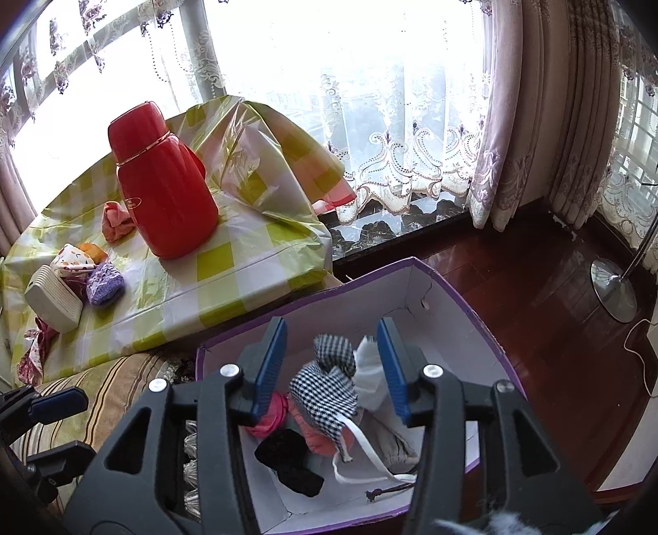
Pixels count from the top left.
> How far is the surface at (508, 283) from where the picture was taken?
About 92.5 centimetres.
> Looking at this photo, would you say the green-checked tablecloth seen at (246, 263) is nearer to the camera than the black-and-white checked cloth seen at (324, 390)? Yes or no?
No.
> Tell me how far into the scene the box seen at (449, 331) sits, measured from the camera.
About 29.5 centimetres.
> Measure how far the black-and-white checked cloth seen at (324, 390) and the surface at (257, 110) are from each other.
About 42.7 centimetres.
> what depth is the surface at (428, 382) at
About 7.0 centimetres.
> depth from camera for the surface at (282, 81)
About 63.2 centimetres.
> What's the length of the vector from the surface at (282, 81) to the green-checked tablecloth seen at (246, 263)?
About 63.5 centimetres.
